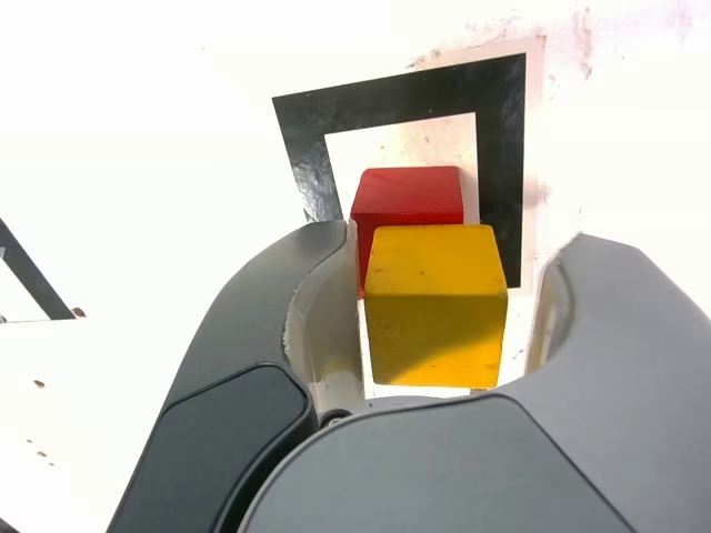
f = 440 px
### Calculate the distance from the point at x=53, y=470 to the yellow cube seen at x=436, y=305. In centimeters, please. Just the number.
46.3

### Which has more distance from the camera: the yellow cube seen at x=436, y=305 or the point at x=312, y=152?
point at x=312, y=152

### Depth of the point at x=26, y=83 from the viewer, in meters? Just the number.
0.186

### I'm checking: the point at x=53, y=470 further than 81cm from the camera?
no

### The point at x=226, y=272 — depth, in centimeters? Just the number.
23.2

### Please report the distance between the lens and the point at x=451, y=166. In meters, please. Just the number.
0.180

